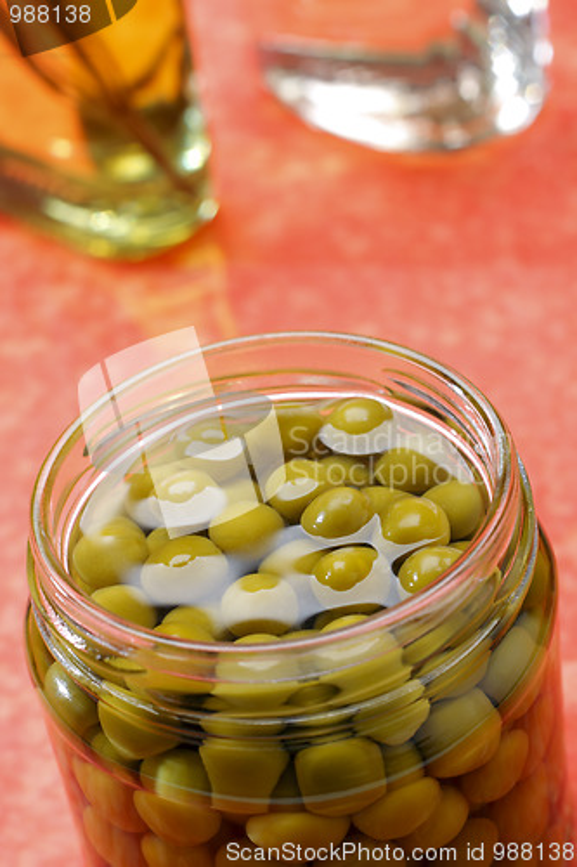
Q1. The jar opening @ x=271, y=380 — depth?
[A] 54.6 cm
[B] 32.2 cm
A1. B

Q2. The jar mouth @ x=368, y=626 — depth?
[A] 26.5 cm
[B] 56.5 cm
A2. A

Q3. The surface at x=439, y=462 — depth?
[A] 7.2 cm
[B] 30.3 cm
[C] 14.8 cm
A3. B

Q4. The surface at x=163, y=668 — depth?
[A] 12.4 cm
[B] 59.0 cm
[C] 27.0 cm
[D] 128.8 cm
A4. C

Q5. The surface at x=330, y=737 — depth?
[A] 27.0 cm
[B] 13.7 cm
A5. A

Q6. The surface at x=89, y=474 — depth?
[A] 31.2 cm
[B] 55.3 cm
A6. A

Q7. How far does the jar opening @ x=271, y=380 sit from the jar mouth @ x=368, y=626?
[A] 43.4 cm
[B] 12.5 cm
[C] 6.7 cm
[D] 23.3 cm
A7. C

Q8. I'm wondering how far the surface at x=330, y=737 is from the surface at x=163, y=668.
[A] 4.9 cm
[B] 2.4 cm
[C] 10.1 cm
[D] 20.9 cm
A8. B

